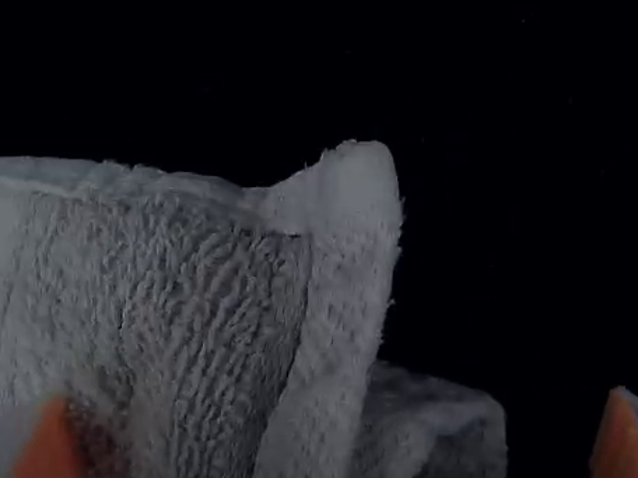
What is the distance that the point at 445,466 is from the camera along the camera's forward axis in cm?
11.3

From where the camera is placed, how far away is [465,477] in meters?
0.114

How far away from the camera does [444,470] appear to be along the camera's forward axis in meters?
0.113

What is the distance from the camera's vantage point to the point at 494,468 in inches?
4.46
